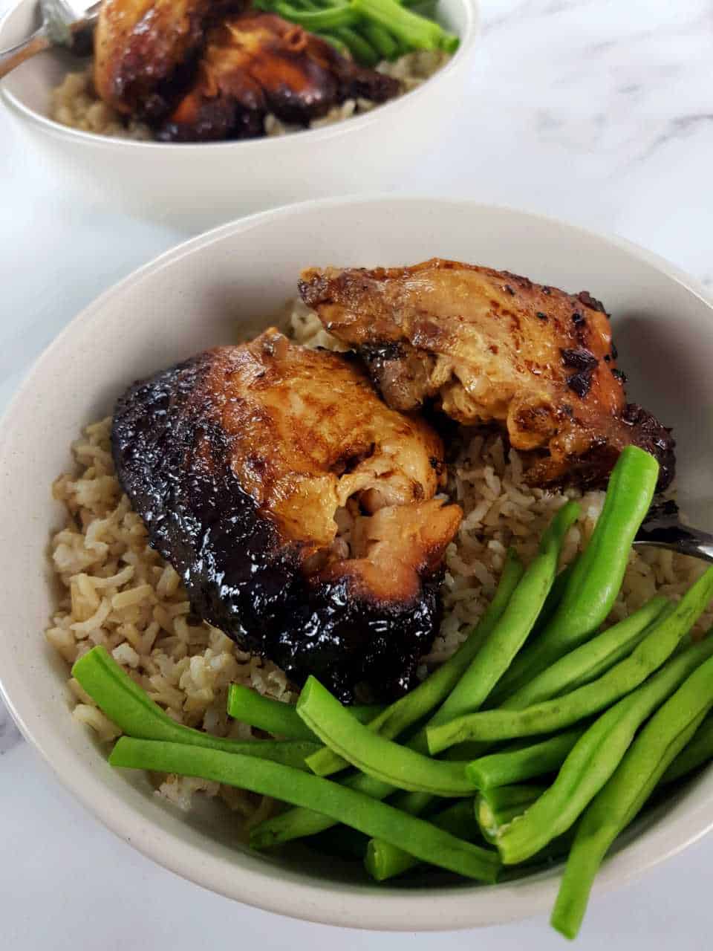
How far is the caramelized chicken piece near (493,359) from me, looking through this camera? A rough figure will do. Tell me briefly.
Roughly 340 millimeters from the viewpoint.
How far is the green bean near (309,797) from me, looking through this camera? A rough figure will do. Tell me briefly.
Roughly 300 millimeters from the viewpoint.
How far is the surface at (238,507) from me, looking through this camera? A rough figure will do. Tell me briefly.
Roughly 331 millimeters from the viewpoint.
How far is the surface at (327,228) from me, looking through this camera? A rough figure will do. Tell me briefly.
Roughly 405 millimeters from the viewpoint.
How far is the surface at (116,261) from me, looking through this camera? A rough figure will do. Tell me briefly.
Roughly 459 millimeters from the viewpoint.
How far is the surface at (224,593) from me, looking through this camera? A rough figure will do. Tell me briefly.
Roughly 323 millimeters from the viewpoint.
